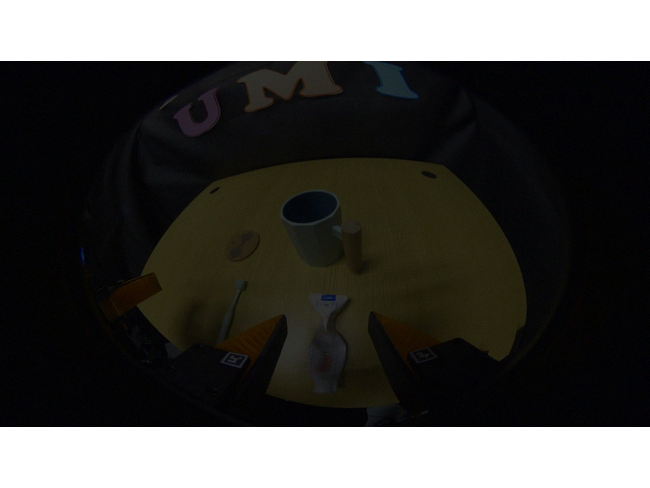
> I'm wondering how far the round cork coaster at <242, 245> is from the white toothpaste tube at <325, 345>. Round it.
Approximately 24 centimetres.
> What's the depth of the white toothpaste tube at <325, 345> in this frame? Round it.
Approximately 15 centimetres.
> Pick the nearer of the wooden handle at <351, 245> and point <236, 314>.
The wooden handle at <351, 245>.
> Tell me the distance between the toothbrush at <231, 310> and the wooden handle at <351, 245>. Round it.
Approximately 20 centimetres.
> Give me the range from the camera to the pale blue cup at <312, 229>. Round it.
Approximately 17 centimetres.
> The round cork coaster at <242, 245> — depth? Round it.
Approximately 28 centimetres.
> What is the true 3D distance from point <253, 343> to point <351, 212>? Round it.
Approximately 28 centimetres.
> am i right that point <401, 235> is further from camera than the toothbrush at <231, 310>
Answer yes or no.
Yes.
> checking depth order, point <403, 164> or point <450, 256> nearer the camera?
Point <450, 256>.
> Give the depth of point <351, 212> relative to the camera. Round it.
Approximately 30 centimetres.
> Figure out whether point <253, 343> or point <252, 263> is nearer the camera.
Point <253, 343>.
